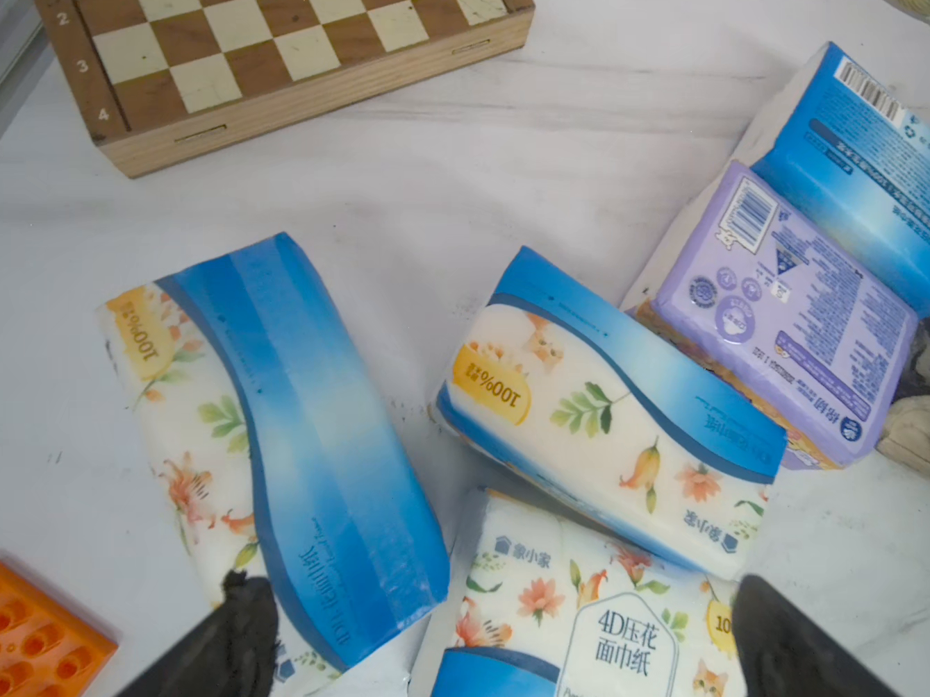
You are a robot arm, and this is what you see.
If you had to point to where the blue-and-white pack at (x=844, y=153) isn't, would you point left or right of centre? left
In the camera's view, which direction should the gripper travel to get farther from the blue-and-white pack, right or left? left
